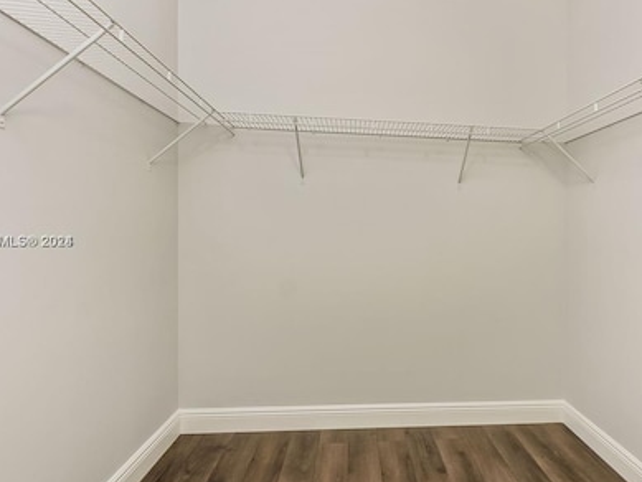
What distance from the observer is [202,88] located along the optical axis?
89.6 inches

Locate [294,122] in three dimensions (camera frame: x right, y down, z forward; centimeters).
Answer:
(-11, -64, 214)

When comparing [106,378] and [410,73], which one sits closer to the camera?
[106,378]

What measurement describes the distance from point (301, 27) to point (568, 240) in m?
1.99

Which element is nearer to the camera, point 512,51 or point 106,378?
point 106,378

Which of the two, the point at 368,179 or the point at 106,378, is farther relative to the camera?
the point at 368,179

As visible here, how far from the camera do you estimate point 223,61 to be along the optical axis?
2.26 metres

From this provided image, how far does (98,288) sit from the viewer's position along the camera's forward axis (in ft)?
5.47

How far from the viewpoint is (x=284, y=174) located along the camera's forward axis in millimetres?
2254

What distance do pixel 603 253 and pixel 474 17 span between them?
1546 millimetres

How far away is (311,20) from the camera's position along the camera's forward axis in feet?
7.29

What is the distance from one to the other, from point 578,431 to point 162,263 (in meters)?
2.46

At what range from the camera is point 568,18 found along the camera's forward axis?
2.09 m

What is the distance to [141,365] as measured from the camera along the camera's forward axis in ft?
6.48

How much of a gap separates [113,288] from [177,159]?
0.83 m

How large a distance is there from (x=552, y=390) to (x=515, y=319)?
0.51 m

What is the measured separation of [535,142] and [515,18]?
758 mm

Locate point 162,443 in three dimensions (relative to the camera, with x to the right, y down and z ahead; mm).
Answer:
(-772, 1035, 2145)

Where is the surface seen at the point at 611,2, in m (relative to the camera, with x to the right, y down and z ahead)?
(1.47, -1.21, 1.70)

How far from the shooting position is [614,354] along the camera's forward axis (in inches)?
66.2

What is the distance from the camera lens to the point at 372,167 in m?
2.21
